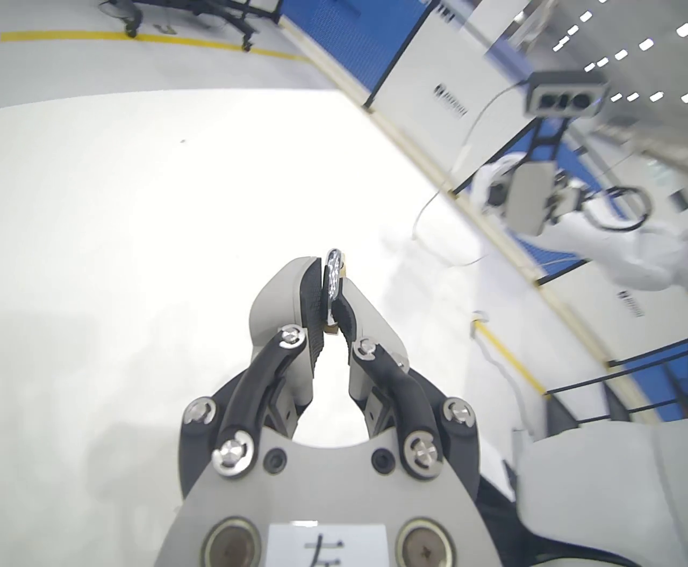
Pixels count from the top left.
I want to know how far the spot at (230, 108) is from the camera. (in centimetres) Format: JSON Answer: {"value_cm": 38.1}
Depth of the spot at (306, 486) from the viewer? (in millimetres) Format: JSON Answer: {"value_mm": 54}
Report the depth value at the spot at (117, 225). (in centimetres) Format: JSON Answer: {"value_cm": 21.4}
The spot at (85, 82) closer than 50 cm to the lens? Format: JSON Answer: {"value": false}
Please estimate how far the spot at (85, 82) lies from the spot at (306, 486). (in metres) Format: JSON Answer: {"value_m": 1.840}
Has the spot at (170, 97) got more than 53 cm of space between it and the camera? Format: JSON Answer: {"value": false}
